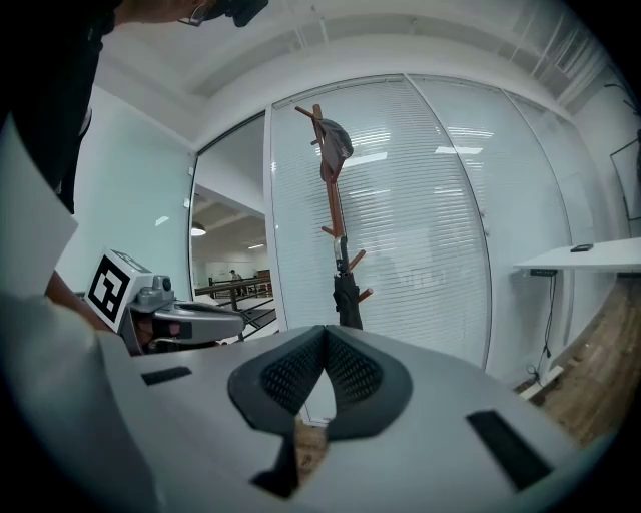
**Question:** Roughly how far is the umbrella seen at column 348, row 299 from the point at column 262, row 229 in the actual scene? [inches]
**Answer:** 159.4 inches

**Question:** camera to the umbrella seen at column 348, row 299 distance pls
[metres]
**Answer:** 0.366 metres

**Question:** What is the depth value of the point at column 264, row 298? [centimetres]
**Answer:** 326.1 centimetres

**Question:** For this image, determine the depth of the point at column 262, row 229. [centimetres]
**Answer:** 396.5 centimetres

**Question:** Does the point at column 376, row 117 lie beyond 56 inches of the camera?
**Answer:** no

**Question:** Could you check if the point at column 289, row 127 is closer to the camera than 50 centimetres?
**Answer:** no

